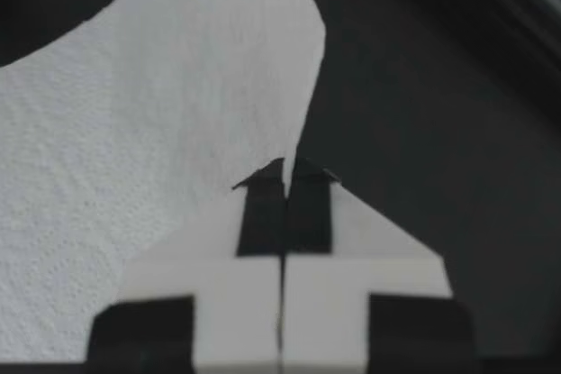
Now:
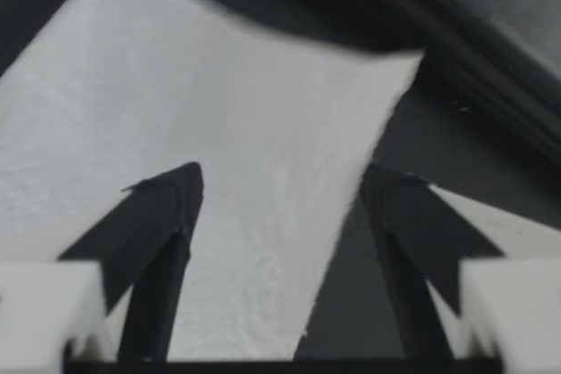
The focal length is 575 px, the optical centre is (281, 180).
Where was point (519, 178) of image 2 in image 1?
[496, 83]
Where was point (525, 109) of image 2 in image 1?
[503, 19]
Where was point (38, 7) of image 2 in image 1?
out of view
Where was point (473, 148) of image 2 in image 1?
[456, 52]
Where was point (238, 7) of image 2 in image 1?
out of view
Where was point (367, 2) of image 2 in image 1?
out of view
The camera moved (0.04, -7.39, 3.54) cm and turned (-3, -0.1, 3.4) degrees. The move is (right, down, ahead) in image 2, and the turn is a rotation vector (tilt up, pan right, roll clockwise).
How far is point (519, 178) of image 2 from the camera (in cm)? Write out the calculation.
Match in image 1: (496, 83)
Lens distortion: small
With the camera's turn undone = (496, 83) rotated by (3, 0.1, -3.4) degrees = (492, 39)
Disparity in y = 39 - 178 = -139 px
Pixels from centre = 39 - 180 = -141 px
Depth = (focal length * move down - pixels from centre * move ahead) / disparity = (575 * (-7.39) - (-141) * 3.54) / (-139) = (-4249.25 - (-499.14)) / (-139) = -3750.11 / (-139) = 27.0 cm
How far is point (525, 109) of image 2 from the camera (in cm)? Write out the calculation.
Match in image 1: (503, 19)
Lens distortion: small
With the camera's turn undone = (503, 19) rotated by (3, 0.1, -3.4) degrees = (497, -27)
Disparity in y = -27 - 109 = -136 px
Pixels from centre = -27 - 180 = -207 px
Depth = (focal length * move down - pixels from centre * move ahead) / disparity = (575 * (-7.39) - (-207) * 3.54) / (-136) = (-4249.25 - (-732.78)) / (-136) = -3516.47 / (-136) = 25.9 cm
